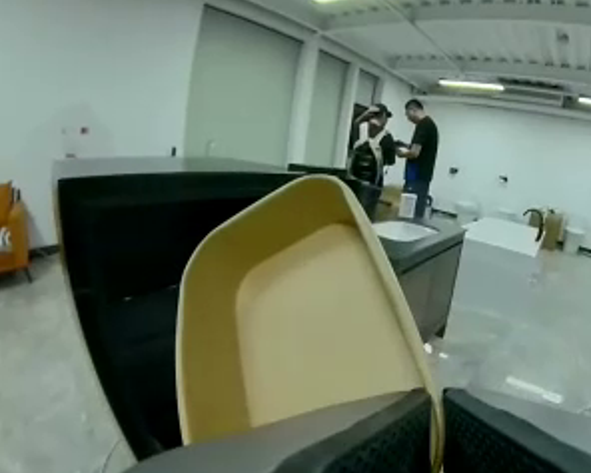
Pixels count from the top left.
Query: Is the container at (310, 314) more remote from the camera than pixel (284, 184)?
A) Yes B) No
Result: B
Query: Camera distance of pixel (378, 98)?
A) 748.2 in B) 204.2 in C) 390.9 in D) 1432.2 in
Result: B
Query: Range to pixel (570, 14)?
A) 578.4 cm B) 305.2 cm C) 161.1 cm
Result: C
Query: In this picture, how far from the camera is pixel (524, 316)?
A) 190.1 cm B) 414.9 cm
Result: A
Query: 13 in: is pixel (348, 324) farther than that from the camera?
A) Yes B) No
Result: B
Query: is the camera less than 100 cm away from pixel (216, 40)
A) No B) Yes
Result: A
